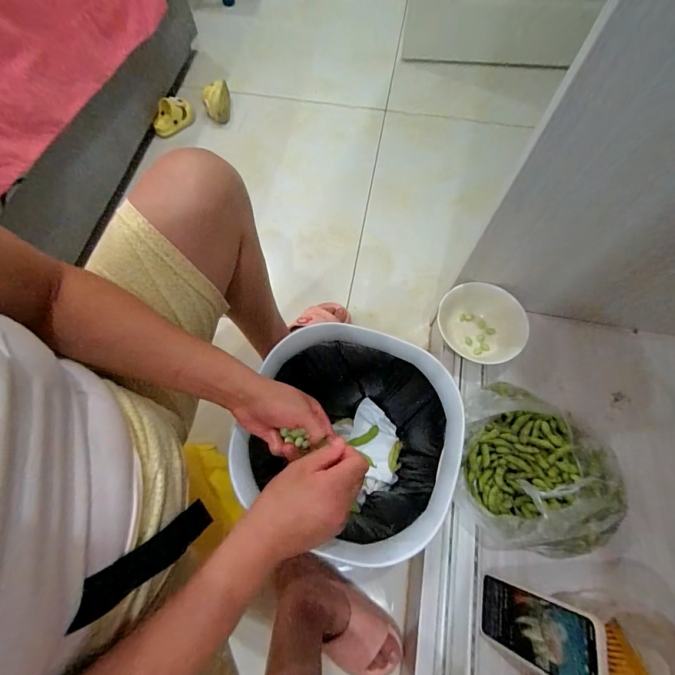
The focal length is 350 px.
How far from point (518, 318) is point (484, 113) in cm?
85.6

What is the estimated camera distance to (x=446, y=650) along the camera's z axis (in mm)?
481

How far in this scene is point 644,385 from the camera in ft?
2.030

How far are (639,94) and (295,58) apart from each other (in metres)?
1.368

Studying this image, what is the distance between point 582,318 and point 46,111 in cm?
110.2

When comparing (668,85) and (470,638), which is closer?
(668,85)

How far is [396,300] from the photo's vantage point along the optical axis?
84.4cm

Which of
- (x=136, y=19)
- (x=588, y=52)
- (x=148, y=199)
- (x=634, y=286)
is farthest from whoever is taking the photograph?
(x=136, y=19)

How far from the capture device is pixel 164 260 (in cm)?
38.2

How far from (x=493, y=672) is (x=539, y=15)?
150.2cm

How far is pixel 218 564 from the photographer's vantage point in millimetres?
283

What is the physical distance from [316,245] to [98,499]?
74.3 cm

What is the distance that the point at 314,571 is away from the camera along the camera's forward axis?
0.578m

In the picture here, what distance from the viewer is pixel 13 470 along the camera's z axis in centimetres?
21.0

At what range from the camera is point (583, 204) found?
449mm

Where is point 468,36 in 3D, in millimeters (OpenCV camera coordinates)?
(408, -936, 1081)

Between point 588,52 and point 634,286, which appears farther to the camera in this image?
point 634,286

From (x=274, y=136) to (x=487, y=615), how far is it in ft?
4.201

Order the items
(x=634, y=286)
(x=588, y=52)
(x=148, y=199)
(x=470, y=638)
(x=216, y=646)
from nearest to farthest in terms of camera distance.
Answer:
(x=216, y=646)
(x=588, y=52)
(x=148, y=199)
(x=470, y=638)
(x=634, y=286)

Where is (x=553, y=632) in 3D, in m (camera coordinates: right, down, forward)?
(0.253, 0.345, 0.406)

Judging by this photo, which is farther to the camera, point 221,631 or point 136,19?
point 136,19

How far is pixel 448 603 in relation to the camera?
1.657 ft

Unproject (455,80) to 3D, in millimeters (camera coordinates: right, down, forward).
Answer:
(387, -848, 1146)
